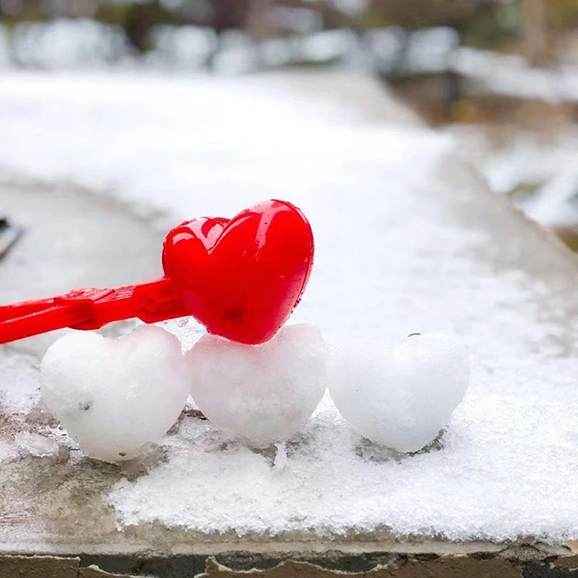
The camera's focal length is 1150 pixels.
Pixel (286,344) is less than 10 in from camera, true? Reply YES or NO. NO.
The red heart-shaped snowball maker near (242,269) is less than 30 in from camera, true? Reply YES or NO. YES.
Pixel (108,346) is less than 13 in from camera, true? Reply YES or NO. NO.
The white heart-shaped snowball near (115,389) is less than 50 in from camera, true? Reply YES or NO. YES.
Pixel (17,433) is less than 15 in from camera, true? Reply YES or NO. NO.
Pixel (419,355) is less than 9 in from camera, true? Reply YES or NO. NO.
